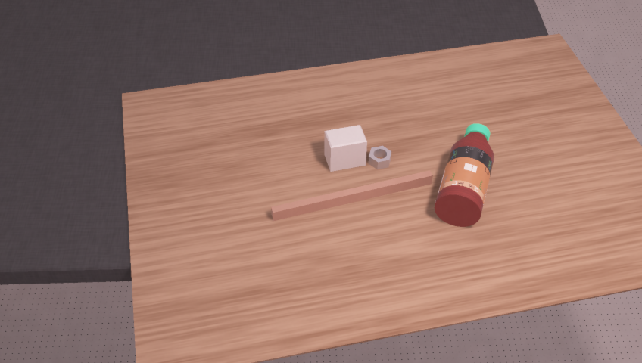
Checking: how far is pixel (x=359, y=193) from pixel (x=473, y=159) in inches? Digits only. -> 5.4
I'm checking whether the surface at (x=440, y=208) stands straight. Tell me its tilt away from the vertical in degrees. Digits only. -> 0
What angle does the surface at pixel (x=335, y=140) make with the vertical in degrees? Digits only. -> 90
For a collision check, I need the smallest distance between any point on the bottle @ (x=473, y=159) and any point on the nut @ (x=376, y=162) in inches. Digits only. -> 2.7
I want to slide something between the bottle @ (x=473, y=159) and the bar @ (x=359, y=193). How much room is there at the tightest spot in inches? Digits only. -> 0.6
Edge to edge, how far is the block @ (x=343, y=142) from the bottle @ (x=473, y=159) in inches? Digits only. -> 3.8
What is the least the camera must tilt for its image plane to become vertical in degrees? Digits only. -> 47
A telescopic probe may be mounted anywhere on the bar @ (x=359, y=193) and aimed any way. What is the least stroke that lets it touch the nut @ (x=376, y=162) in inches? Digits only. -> 1.3
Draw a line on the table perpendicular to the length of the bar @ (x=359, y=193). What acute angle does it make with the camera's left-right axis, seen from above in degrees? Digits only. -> 73
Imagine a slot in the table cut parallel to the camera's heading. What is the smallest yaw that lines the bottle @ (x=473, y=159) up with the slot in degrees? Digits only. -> 18
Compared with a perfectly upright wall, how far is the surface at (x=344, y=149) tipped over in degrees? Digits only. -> 1
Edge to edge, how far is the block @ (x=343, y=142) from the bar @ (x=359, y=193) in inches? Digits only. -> 1.7
